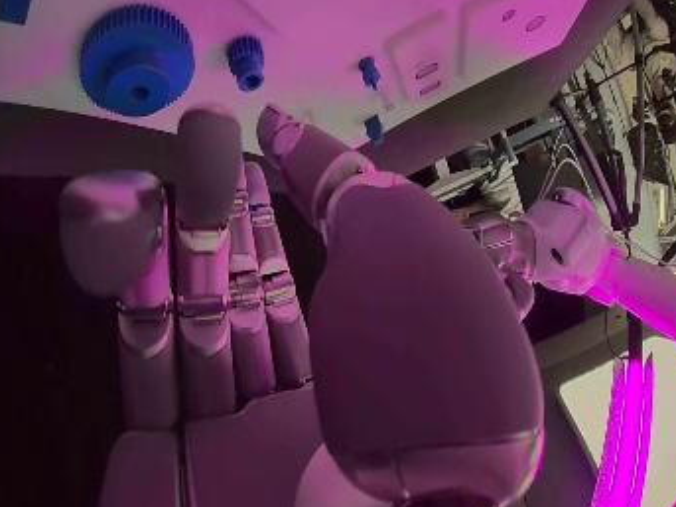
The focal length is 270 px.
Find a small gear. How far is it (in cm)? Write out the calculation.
Pixel: (247, 60)
Opposite edges: (245, 36), (245, 91)
Span in the image = 91 − 36 = 55 px
Real span ≈ 2.7 cm
Depth = focal length × real span ÷ span in the image = 270 × 2.7 ÷ 55 = 13.3 cm
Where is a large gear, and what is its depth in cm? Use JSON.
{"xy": [136, 60], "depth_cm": 9.4}
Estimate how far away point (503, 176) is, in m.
1.350
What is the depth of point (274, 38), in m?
0.143
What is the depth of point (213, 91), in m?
0.165
